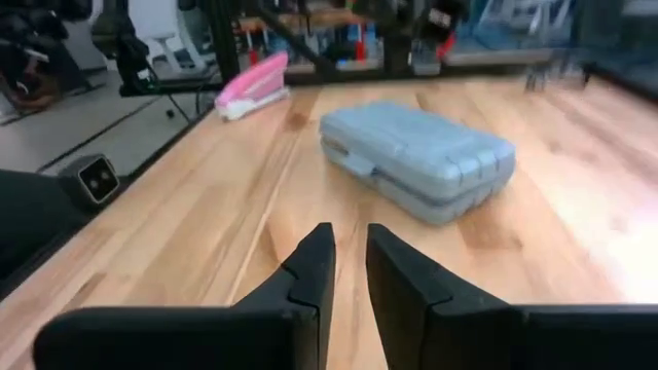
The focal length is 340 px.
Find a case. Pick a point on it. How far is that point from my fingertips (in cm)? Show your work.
Where the fingertips would meet: at (362, 241), depth ≈ 10.9 cm
Case: at (417, 154), depth ≈ 30.2 cm
Ahead = object depth - fingertip depth = 30.2 - 10.9 = 19.3 cm
Right of the fingertips ≈ 6.9 cm
Down from the fingertips ≈ -4.5 cm
Total distance = sqrt(ahead^2 + right^2 + down^2) = sqrt(19.3^2 + 6.9^2 + (-4.5)^2) = 21.0 cm
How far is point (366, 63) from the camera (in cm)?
75.4
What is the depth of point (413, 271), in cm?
7.3
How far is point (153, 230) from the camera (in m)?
0.34
